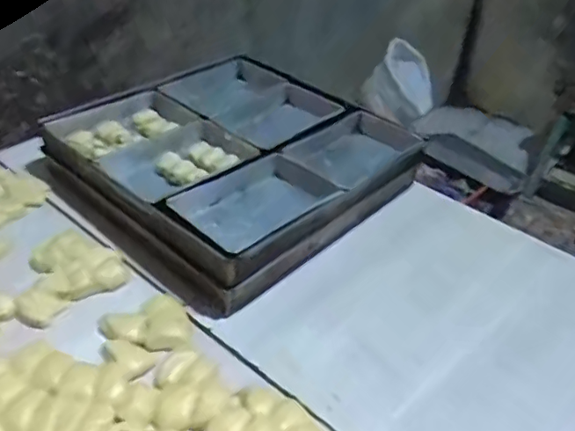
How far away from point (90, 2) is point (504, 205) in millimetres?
2182

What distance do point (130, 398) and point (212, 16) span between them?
1.339 meters

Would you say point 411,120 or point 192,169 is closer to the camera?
point 192,169

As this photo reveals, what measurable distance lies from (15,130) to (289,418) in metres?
1.119

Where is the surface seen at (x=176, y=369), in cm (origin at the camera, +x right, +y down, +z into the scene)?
(-12.5, 17.3, 60.6)

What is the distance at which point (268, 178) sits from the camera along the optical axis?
0.855m

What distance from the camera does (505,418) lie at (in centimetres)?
64.1

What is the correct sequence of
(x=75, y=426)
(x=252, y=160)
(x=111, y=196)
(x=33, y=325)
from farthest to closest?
1. (x=252, y=160)
2. (x=111, y=196)
3. (x=33, y=325)
4. (x=75, y=426)

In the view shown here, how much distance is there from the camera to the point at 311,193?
818mm

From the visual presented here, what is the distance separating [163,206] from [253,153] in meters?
0.208

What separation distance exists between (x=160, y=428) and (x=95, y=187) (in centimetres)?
38.1

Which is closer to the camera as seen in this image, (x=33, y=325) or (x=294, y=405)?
(x=294, y=405)

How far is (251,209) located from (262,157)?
115 millimetres

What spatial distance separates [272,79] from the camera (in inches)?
44.29

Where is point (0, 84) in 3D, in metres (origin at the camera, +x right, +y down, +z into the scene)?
(-0.691, -0.314, 1.299)

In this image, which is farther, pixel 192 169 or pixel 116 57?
pixel 116 57

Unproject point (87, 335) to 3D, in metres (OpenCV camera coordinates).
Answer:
(-0.245, 0.147, 0.661)

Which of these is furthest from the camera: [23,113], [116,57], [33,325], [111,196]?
[116,57]

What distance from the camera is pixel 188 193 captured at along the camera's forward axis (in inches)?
31.36

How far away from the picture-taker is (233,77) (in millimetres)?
1128

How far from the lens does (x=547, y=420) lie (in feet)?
2.024

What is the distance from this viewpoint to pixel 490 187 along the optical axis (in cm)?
270.6

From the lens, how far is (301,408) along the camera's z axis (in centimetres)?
58.8
